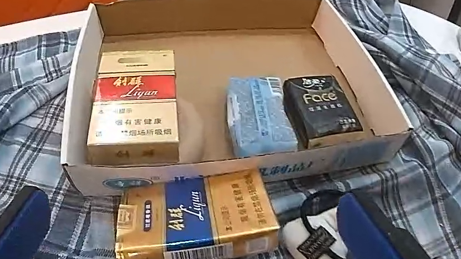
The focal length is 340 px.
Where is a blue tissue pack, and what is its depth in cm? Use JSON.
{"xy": [259, 124], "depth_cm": 23.2}
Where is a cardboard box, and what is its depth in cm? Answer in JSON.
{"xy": [219, 37], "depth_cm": 34.2}
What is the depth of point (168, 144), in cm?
20.2
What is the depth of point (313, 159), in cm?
21.0
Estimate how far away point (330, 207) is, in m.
0.195
